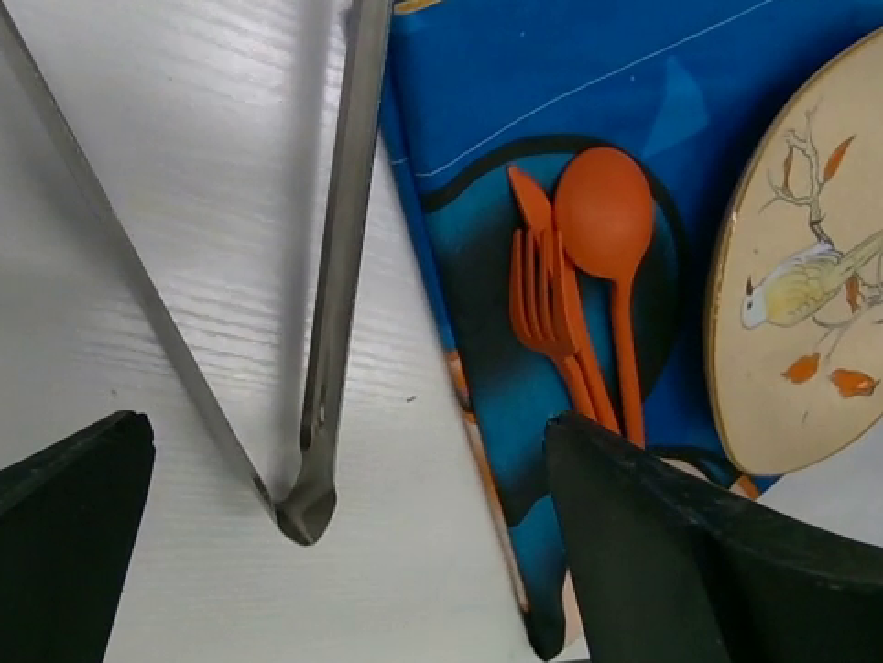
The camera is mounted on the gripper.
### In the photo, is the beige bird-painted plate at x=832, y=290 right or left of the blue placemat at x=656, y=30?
right

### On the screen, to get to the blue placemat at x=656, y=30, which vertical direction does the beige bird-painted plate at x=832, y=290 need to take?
up

